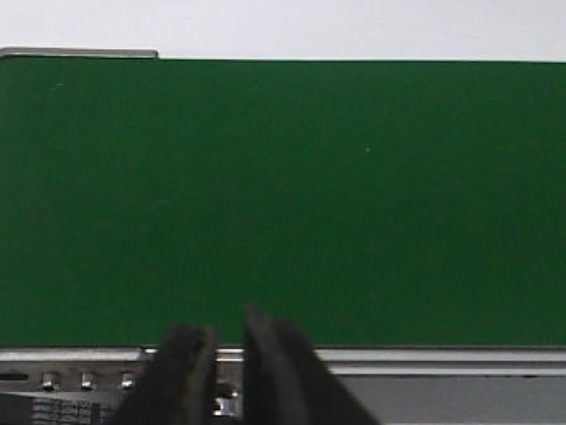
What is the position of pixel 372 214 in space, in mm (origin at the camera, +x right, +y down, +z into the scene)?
(37, 1, 338)

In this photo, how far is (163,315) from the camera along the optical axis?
301mm

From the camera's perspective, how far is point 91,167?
339 mm

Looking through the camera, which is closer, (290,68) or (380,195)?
(380,195)

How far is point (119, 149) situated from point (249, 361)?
24.2 cm

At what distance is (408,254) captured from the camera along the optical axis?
1.077 ft

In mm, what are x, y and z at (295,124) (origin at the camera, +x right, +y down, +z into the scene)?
(6, -40, 363)

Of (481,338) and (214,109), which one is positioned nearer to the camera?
(481,338)

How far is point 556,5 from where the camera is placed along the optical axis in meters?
0.532

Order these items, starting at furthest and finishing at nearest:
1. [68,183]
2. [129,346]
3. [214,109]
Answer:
1. [214,109]
2. [68,183]
3. [129,346]

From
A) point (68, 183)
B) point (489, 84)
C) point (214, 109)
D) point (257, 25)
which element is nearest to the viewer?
point (68, 183)

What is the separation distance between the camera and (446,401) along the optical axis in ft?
1.212

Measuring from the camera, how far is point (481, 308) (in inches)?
12.47

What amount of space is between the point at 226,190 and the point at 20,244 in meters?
0.086

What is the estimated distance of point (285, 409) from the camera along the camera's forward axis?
9.0 cm

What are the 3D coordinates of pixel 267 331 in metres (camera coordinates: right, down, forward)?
(-0.002, 0.016, 0.111)

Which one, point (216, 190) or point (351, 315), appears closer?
point (351, 315)

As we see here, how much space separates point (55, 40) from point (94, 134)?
15.3cm

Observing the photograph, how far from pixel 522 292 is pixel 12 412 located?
19.6 centimetres

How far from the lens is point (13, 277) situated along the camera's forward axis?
11.97 inches

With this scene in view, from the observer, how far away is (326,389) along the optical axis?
9.4cm

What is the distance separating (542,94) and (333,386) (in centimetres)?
32.2

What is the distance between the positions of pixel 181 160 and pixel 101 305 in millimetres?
77
